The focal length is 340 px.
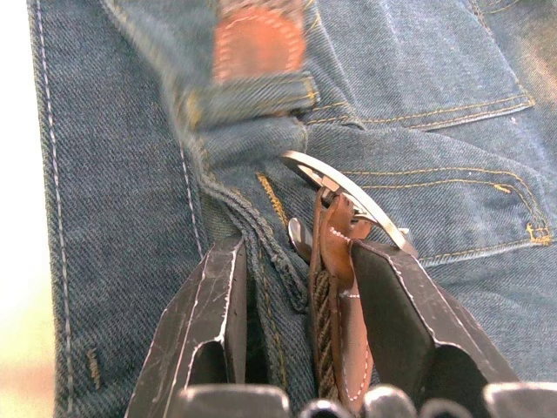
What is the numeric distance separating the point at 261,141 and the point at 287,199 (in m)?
0.020

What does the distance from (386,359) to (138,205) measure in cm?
7.7

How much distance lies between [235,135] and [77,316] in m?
0.066

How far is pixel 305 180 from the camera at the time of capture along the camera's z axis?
114 millimetres

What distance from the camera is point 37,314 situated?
3.14 inches

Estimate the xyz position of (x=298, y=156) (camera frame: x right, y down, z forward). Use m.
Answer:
(0.006, -0.017, 0.112)

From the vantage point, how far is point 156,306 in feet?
0.303

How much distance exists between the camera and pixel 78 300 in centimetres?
8.4

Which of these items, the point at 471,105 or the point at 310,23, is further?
the point at 471,105

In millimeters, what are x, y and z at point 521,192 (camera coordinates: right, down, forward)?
(125, -8, 173)

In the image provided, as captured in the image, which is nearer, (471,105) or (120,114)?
(120,114)

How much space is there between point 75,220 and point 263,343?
6.1 centimetres

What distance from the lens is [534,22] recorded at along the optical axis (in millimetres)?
259

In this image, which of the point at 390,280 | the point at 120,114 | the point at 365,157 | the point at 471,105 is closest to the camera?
the point at 390,280

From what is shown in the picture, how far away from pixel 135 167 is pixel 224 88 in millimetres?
41

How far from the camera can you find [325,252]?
100 mm

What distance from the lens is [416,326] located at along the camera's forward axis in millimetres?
64

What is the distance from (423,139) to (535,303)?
0.090 metres

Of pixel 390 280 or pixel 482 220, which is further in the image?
pixel 482 220

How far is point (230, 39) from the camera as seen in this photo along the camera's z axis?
0.122 m

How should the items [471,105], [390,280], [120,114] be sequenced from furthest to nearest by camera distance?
[471,105] → [120,114] → [390,280]

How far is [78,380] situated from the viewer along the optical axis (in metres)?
0.079

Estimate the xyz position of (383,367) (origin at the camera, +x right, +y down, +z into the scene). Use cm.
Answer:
(2.4, 3.7, 7.8)
